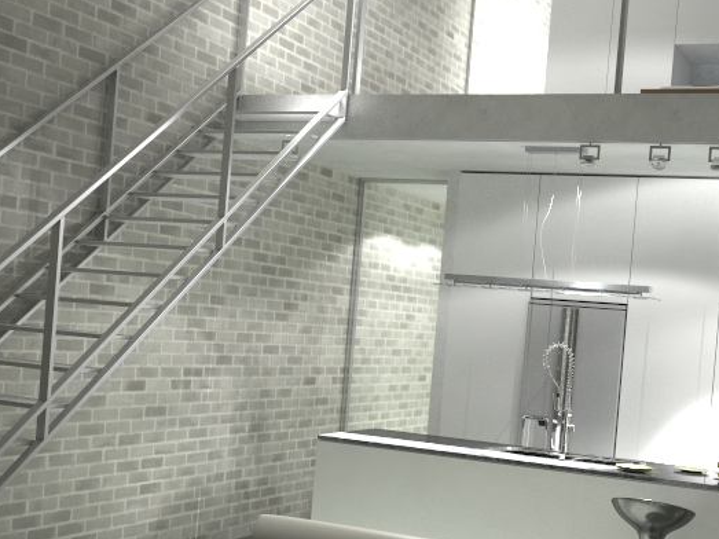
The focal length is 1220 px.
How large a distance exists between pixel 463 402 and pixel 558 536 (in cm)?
244

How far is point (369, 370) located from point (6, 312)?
4351 millimetres

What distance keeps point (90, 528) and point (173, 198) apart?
214 centimetres

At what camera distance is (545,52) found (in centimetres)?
1264

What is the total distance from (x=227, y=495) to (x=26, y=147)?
3.31 metres

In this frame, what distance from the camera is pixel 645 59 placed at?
1130 centimetres

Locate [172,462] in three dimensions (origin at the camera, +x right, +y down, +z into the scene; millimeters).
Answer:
(-1299, 1343, 8437)

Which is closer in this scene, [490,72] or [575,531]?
[575,531]

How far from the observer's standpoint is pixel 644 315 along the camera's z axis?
355 inches

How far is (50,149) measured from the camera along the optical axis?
282 inches

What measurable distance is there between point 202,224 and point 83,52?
1.25m

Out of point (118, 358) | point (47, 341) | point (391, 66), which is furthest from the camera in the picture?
point (391, 66)

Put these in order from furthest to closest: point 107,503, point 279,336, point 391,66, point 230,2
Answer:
point 391,66 → point 279,336 → point 230,2 → point 107,503

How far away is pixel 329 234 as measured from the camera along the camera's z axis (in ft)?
34.0

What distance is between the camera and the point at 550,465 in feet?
23.9

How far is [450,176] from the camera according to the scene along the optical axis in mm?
9758

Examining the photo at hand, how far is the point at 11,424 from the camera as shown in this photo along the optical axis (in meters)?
6.97

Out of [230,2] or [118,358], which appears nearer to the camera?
[118,358]

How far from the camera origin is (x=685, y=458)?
8.79 m

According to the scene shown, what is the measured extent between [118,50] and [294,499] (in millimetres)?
4153

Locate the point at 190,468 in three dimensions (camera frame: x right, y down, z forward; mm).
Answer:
(-1203, 1415, 8639)

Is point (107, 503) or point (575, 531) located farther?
point (107, 503)

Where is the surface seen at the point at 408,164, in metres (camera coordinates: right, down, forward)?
(0.39, -0.82, 9.63)
